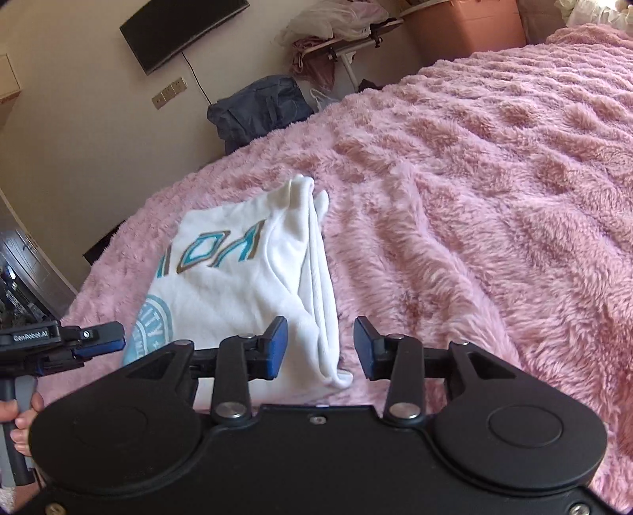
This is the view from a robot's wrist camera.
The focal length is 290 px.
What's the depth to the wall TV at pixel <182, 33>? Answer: ~115.3 cm
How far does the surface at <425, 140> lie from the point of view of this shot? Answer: ~35.5 cm
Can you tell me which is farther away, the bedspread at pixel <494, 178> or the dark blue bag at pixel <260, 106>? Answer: the dark blue bag
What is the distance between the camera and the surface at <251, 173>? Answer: ~52.7 cm
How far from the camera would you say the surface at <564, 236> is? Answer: ~15.6 cm
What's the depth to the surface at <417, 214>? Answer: ~24.4 cm
